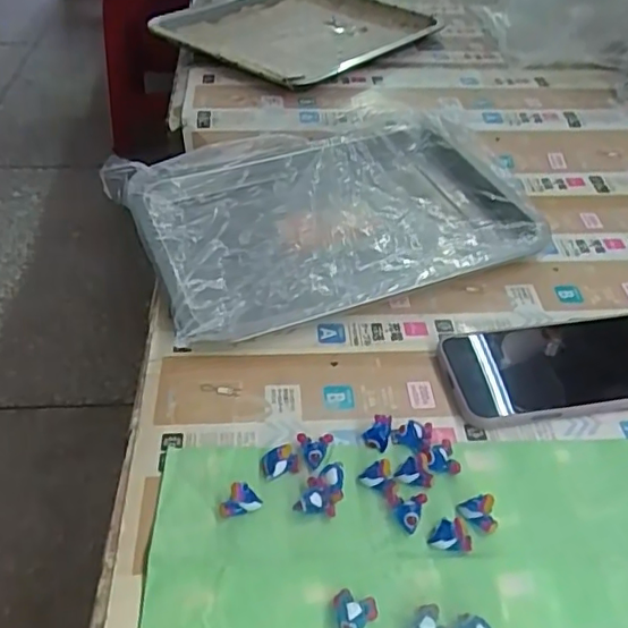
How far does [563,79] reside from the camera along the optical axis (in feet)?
2.51

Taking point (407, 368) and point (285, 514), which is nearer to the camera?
point (285, 514)

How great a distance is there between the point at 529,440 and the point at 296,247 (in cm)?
21.9

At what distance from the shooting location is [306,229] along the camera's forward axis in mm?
522

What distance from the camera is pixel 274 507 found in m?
0.37

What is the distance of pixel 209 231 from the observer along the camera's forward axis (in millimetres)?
536

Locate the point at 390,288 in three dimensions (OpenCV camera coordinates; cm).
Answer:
(5.5, -1.8, 47.3)

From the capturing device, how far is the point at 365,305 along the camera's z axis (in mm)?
475

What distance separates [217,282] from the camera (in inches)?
19.23

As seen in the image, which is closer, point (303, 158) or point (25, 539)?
point (303, 158)

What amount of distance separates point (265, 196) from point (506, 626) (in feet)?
1.27

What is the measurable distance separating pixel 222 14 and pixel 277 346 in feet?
2.05

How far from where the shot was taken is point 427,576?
342mm

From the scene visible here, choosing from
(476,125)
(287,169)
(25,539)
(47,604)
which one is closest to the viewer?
(287,169)

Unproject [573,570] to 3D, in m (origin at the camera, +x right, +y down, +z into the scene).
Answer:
(0.139, 0.137, 0.349)

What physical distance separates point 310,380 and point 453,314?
0.13 metres

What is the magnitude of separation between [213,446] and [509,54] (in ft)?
2.04

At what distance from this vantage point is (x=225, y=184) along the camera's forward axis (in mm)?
584

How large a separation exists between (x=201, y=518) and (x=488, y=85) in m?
0.60

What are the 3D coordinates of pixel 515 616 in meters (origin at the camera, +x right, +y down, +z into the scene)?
(0.101, 0.152, 0.329)

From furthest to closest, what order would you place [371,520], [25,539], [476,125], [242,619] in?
[25,539], [476,125], [371,520], [242,619]

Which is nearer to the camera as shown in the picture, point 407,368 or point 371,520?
point 371,520

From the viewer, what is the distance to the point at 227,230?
1.772 ft
